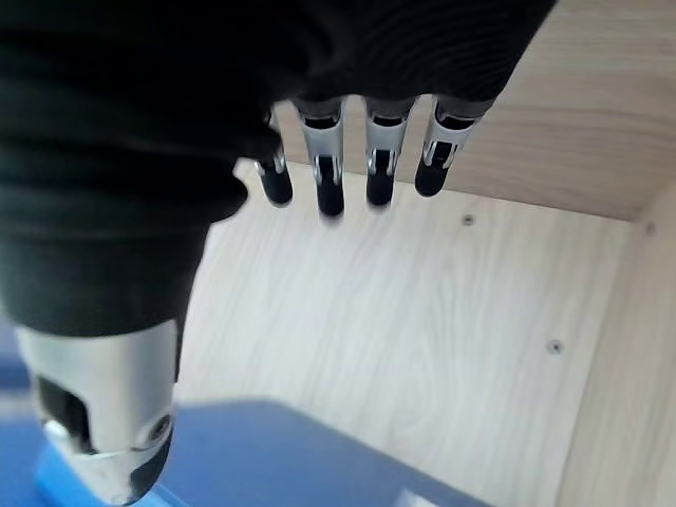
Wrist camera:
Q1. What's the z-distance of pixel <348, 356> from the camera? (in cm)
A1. 39.7

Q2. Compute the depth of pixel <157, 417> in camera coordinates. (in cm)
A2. 7.5

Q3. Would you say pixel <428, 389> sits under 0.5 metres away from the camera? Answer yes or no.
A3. yes

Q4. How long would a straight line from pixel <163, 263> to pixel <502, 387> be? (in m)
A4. 0.377

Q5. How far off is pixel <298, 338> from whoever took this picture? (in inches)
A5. 16.6

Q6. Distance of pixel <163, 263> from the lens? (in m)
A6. 0.061

